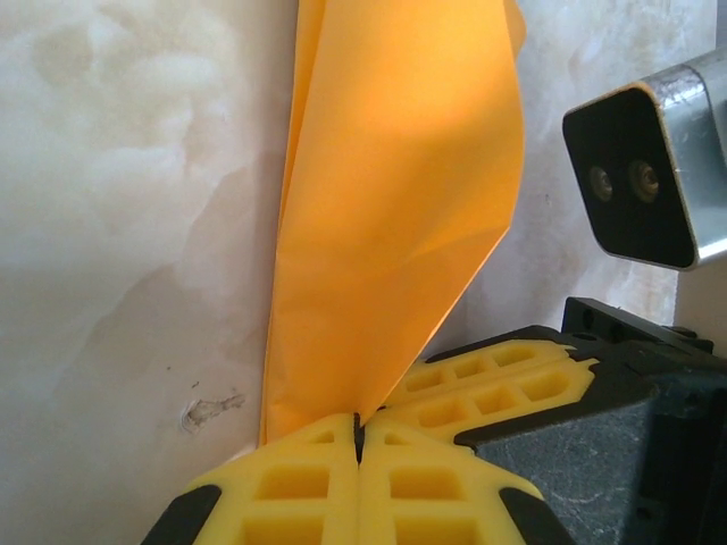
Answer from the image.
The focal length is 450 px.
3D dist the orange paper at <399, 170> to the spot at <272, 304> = 3.9 cm
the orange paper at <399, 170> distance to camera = 8.9 cm
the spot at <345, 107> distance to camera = 8.8 cm
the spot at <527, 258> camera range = 17.5 cm
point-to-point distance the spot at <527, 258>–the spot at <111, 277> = 14.7 cm
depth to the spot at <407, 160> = 8.9 cm
